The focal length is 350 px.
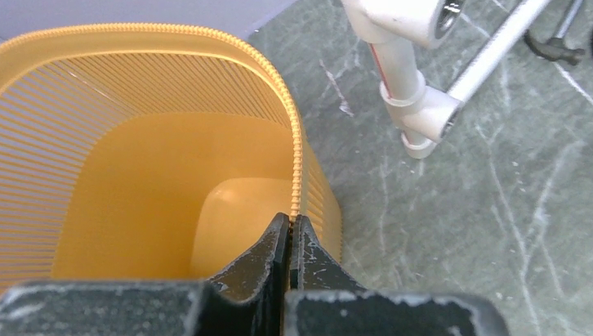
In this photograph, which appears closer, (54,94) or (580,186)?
(54,94)

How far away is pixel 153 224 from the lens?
0.333m

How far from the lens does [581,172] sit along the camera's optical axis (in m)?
0.355

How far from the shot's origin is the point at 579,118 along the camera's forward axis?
1.208 ft

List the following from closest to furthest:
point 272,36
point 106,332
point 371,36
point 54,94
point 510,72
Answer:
point 106,332 < point 371,36 < point 54,94 < point 510,72 < point 272,36

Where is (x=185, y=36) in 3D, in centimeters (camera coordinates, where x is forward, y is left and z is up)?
(20.1, 6.2, 7.3)

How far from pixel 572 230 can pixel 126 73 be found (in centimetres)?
42.8

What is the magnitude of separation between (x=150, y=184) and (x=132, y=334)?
31.4 cm

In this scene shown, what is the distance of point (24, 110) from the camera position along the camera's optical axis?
241 mm

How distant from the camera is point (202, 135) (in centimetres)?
29.7

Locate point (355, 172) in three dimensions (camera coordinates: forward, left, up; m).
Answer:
(0.450, -0.076, -0.005)

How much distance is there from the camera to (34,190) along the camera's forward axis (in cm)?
25.5

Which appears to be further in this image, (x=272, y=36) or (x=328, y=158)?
(x=272, y=36)

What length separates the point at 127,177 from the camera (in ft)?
1.002

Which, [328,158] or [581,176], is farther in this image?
[328,158]

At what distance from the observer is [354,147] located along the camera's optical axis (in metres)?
0.460

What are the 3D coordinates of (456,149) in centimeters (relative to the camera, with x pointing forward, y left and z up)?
(41.0, -18.9, 2.2)

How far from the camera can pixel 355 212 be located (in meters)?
0.437

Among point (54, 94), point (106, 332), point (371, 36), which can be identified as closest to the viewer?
point (106, 332)

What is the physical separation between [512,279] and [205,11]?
527 millimetres

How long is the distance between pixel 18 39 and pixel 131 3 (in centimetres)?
30.3

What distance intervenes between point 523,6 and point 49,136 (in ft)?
1.596

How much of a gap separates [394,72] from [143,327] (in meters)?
0.227
